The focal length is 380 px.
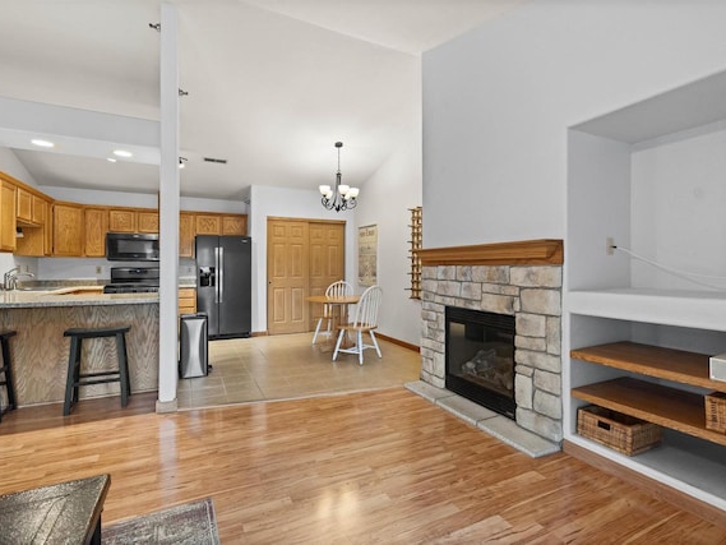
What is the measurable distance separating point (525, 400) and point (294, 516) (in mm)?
1618

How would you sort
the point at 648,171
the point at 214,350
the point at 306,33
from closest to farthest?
1. the point at 648,171
2. the point at 306,33
3. the point at 214,350

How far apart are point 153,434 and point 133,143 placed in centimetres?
258

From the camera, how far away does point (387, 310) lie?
19.0 feet

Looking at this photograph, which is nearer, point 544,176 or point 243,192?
point 544,176

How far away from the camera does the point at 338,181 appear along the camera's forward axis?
206 inches

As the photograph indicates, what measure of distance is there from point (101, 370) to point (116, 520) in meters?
1.99

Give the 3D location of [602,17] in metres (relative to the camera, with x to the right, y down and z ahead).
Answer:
(1.31, -1.39, 2.06)

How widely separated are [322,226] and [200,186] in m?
2.04

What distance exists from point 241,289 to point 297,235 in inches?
50.7

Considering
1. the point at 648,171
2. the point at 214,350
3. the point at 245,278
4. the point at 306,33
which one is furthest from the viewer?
the point at 245,278

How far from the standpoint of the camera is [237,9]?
296 centimetres

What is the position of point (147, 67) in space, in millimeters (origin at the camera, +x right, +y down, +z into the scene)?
(-1927, -1839, 3481)

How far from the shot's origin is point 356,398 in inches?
127

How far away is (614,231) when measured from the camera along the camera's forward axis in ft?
7.93

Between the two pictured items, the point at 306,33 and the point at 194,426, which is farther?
the point at 306,33

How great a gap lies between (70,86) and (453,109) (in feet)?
11.8

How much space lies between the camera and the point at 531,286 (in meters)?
2.47

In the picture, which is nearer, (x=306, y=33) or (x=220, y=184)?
(x=306, y=33)

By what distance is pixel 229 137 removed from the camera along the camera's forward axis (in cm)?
487

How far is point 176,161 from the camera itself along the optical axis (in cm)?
297

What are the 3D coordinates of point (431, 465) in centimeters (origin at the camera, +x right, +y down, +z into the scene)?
(39, 108, 215)

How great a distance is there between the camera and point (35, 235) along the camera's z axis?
5168mm
